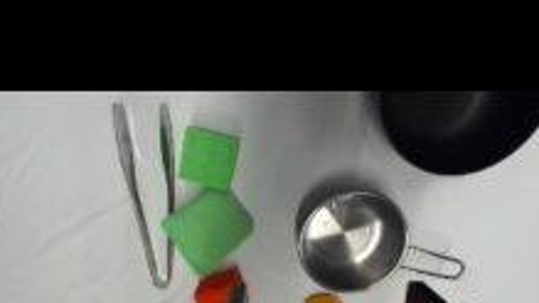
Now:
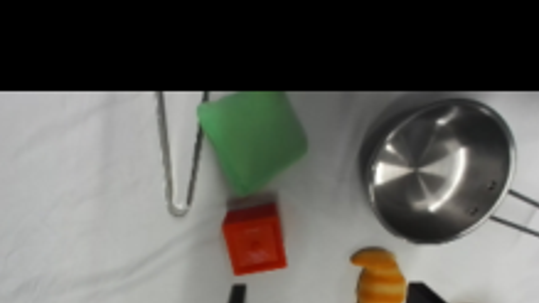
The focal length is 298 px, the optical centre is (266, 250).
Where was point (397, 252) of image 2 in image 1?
[341, 294]
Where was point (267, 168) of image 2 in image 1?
[220, 253]
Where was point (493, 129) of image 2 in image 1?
[387, 205]
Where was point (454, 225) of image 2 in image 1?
[375, 274]
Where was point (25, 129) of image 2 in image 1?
[43, 237]
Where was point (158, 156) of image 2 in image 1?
[143, 244]
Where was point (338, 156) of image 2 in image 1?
[280, 229]
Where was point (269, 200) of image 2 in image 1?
[232, 267]
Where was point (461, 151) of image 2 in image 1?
[376, 215]
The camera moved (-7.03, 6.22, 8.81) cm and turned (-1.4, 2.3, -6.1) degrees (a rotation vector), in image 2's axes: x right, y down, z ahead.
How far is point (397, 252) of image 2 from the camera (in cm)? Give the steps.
Match in image 1: (341, 294)
Lens distortion: small
Without the rotation = (341, 294) rotated by (1.4, -2.3, 6.1) degrees = (324, 293)
Shift in x = 324 - 397 = -73 px
Pixels from centre = 324 - 266 = 58 px
Depth = (focal length * move right - pixels from centre * move ahead) / shift = (298 * (-7.03) - 58 * 8.81) / (-73) = (-2094.94 - 510.98) / (-73) = -2605.92 / (-73) = 35.7 cm
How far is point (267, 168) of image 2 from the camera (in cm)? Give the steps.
Match in image 1: (220, 253)
Lens distortion: small
Without the rotation = (220, 253) rotated by (1.4, -2.3, 6.1) degrees = (208, 240)
Shift in y = 240 - 168 = 72 px
Pixels from centre = 240 - 250 = -10 px
Depth = (focal length * move down - pixels from centre * move ahead) / shift = (298 * 6.22 - (-10) * 8.81) / 72 = (1853.56 - (-88.1)) / 72 = 1941.66 / 72 = 27.0 cm
